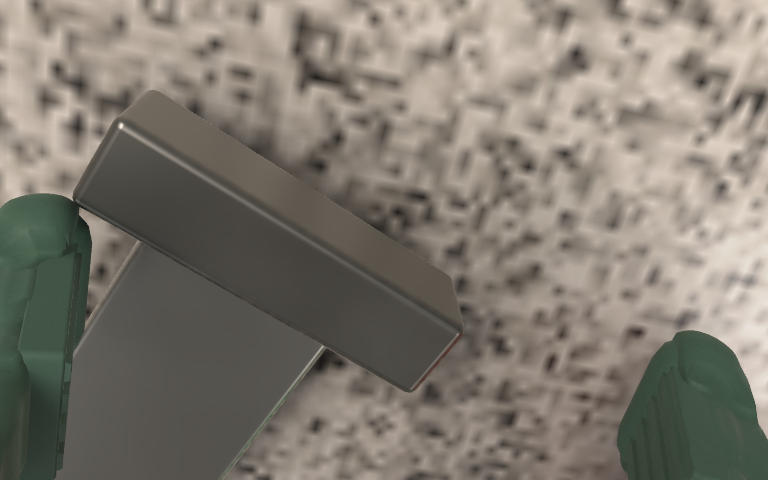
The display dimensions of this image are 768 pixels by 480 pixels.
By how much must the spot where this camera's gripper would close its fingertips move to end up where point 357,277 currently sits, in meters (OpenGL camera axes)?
(-0.003, 0.010, 0.009)

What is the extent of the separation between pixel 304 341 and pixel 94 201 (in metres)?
0.054

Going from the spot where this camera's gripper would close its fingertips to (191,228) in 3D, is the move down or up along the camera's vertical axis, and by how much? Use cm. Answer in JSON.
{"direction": "up", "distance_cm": 1.9}

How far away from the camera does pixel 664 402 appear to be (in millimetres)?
123

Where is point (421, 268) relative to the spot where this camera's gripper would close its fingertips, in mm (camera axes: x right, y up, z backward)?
(9, 11, -7)

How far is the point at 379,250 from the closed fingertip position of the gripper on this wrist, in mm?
15

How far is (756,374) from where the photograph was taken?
6.92 inches

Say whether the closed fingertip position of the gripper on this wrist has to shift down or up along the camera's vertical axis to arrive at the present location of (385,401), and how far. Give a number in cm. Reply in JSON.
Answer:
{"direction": "down", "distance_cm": 2.2}

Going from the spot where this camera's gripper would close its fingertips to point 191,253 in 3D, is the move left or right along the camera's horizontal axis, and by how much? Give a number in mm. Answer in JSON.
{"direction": "left", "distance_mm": 31}

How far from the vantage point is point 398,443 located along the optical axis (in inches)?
7.12

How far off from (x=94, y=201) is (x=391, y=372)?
2.34 inches

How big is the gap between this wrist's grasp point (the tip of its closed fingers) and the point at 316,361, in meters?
0.040

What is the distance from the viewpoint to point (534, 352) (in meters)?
0.171

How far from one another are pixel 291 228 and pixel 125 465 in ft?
0.268

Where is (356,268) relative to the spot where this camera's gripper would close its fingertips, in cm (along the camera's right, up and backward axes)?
(-0.3, 1.2, 1.0)

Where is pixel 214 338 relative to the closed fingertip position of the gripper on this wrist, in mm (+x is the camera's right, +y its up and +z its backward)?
(-34, -4, -18)

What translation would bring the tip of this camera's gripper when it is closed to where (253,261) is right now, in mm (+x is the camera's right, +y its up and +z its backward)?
(-20, 13, 11)

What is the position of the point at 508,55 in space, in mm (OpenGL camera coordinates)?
(24, 36, -142)

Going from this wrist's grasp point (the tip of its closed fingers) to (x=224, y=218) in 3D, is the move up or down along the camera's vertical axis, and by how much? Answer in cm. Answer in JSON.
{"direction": "up", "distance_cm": 2.0}

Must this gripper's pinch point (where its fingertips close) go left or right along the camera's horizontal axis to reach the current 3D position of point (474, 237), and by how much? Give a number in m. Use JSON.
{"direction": "right", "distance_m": 0.021}
